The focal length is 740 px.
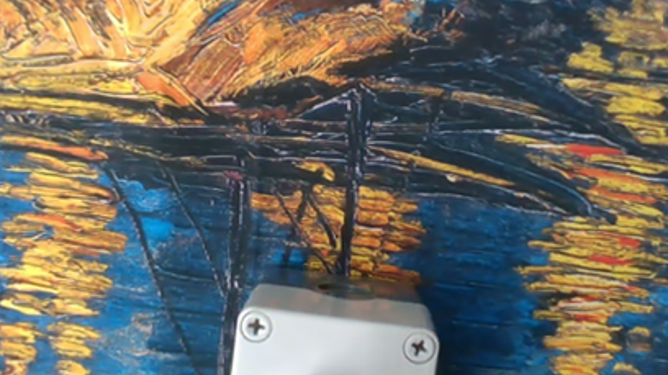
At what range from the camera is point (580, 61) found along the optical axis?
336 millimetres

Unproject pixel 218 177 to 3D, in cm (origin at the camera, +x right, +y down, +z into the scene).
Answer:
(-5.4, -0.5, 34.7)

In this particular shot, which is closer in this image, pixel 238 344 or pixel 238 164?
pixel 238 344

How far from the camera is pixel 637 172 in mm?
339

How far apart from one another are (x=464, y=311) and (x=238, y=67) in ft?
0.510

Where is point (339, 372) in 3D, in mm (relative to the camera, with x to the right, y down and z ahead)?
(2, 64, 255)

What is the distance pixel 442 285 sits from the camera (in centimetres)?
34.8

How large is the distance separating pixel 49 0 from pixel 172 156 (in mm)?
88

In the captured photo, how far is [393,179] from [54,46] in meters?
0.167

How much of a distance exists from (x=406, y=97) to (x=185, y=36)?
105 millimetres

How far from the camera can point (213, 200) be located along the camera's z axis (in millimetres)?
348

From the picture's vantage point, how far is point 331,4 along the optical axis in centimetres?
33.7

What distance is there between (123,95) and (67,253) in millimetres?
79

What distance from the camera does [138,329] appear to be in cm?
35.5

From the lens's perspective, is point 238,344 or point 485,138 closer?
point 238,344

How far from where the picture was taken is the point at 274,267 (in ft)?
1.146

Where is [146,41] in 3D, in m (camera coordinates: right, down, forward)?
(-0.086, -0.066, 0.342)

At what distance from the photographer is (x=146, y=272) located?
0.353 metres

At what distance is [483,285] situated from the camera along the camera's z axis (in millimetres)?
347

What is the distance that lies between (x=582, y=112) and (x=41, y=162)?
25.1 cm
